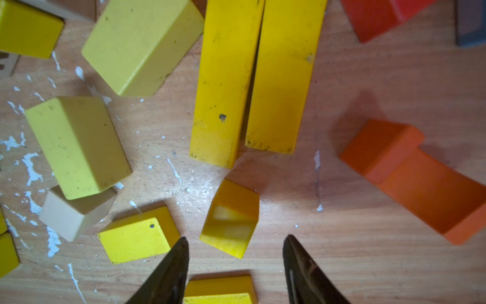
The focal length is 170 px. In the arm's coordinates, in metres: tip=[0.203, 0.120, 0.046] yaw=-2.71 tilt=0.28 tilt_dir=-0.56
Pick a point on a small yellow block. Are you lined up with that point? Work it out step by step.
Small yellow block: pixel (142, 235)
Where the gripper would land: (241, 235)
Offset right in the picture ≈ -0.080 m
Offset up in the picture ≈ -0.021 m
Picture right, in the arm's axes = (cos(yaw), sin(yaw)) = (cos(-2.71), sin(-2.71)) = (-0.908, -0.418)
Picture up, in the arm's axes = (-sin(yaw), cos(yaw)) = (0.418, -0.908)
Move = offset right * picture right + offset up * picture up = -0.080 * (-0.908, -0.418) + (-0.021) * (0.418, -0.908) = (0.064, 0.053) m
Target = tip + move = (0.203, 0.120) + (0.064, 0.053) = (0.267, 0.173) m
Length of the move = sqrt(0.064^2 + 0.053^2) = 0.083 m
Lined up (within 0.02 m)? 0.083 >= 0.02, so no
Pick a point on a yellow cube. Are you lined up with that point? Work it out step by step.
Yellow cube: pixel (144, 35)
Where the gripper would land: (241, 235)
Offset right in the picture ≈ -0.050 m
Offset up in the picture ≈ 0.104 m
Picture right, in the arm's axes = (cos(yaw), sin(yaw)) = (cos(-2.71), sin(-2.71)) = (-0.908, -0.418)
Picture up, in the arm's axes = (-sin(yaw), cos(yaw)) = (0.418, -0.908)
Move = offset right * picture right + offset up * picture up = -0.050 * (-0.908, -0.418) + 0.104 * (0.418, -0.908) = (0.089, -0.074) m
Target = tip + move = (0.203, 0.120) + (0.089, -0.074) = (0.292, 0.046) m
Length of the move = sqrt(0.089^2 + (-0.074)^2) = 0.116 m
Lined up (within 0.02 m)? 0.116 >= 0.02, so no
